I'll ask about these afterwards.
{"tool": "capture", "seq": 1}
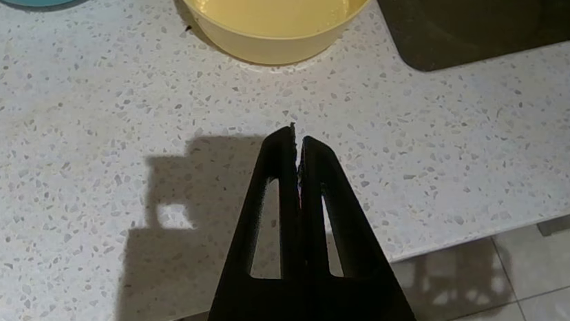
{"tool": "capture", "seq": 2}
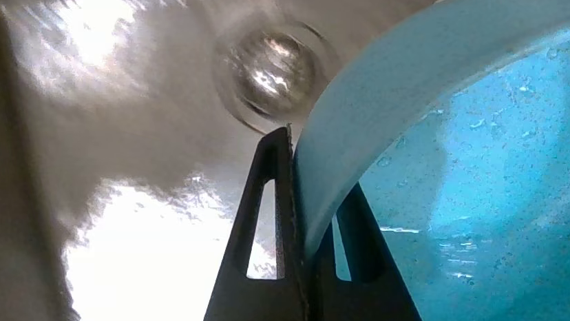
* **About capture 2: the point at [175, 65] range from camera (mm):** 427
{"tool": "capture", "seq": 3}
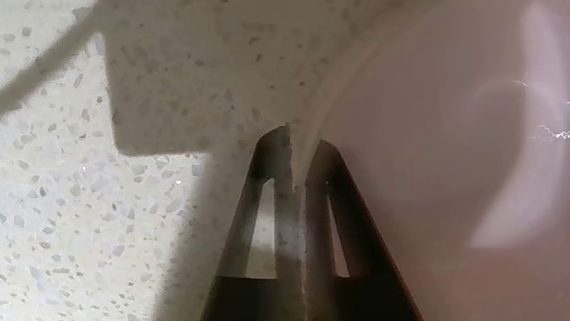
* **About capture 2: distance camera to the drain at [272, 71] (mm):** 446
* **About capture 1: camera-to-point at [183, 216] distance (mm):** 249
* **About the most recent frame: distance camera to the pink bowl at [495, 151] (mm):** 147
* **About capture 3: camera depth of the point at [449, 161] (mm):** 146
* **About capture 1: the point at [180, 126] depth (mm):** 268
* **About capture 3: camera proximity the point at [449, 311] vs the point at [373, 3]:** point at [373, 3]
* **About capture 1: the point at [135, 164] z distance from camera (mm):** 259
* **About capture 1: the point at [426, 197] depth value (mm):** 263
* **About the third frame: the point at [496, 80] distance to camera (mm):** 137
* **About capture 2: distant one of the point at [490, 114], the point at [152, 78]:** point at [152, 78]
